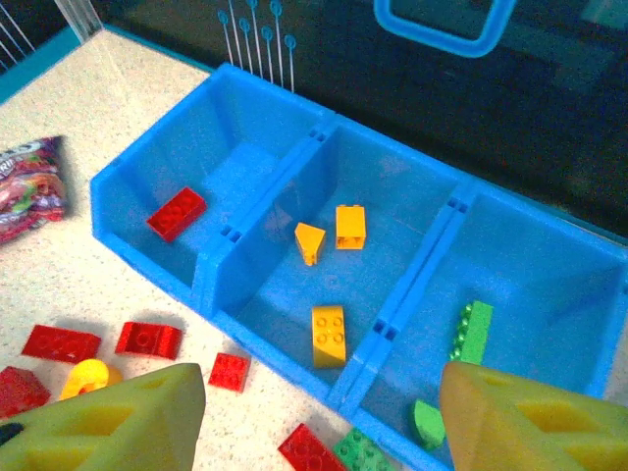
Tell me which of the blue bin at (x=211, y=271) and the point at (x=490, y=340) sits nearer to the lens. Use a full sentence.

Between the blue bin at (x=211, y=271) and the point at (x=490, y=340), the one that comes first in depth is the blue bin at (x=211, y=271).

